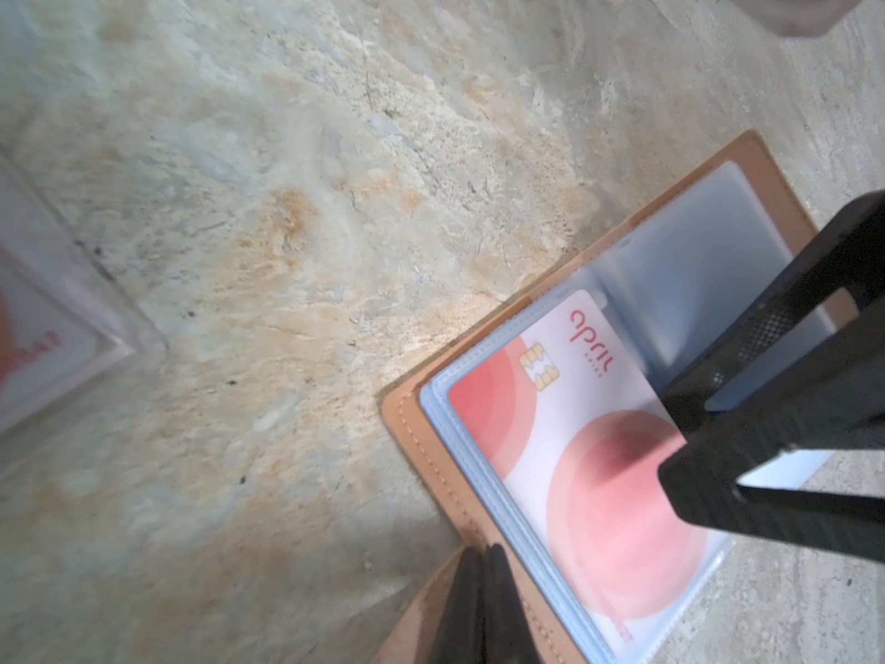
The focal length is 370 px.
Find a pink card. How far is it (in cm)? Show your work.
Location: (561, 411)
Edge pixels: (514, 339), (682, 595)
Span in the image = sqrt((682 - 514)^2 + (595 - 339)^2) = 306 px
Physical span ≈ 8.8 cm
Depth = focal length * physical span / span in the image = 370 * 8.8 / 306 = 10.6 cm
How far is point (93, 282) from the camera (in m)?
0.073
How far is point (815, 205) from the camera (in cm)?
20.8
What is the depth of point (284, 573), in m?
0.079
